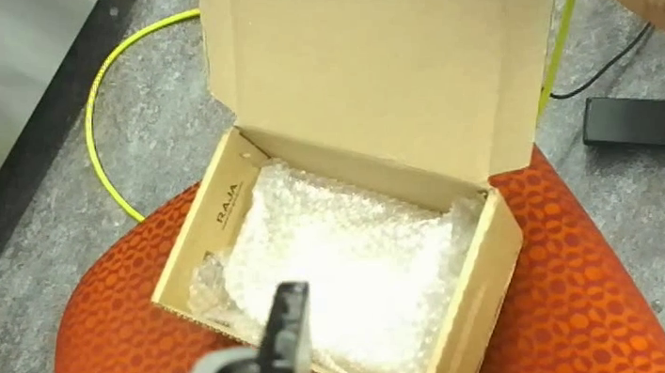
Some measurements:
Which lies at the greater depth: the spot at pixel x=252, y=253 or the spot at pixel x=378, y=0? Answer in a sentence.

The spot at pixel x=252, y=253 is more distant.

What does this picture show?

An open cardboard box with bubble wrap inside sits on a patterned orange-red surface, with a dark gripper finger reaching in from the bottom of the view.

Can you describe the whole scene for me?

An open cardboard box holding bubble wrap rests on an orange-red patterned surface that looks like a seat, above a mottled grey floor. A yellow cable curves across the floor on the left, and a black object and a thin dark cable are visible on the right. Part of a dark gripper pokes in at the bottom, near a bright glare on the wrap.

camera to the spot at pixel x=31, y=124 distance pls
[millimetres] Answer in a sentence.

It's 1408 mm away.

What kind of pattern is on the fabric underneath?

It has a repeating pattern of small rounded shapes in orange and darker red.

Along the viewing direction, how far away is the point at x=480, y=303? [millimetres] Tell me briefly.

465 mm or so.

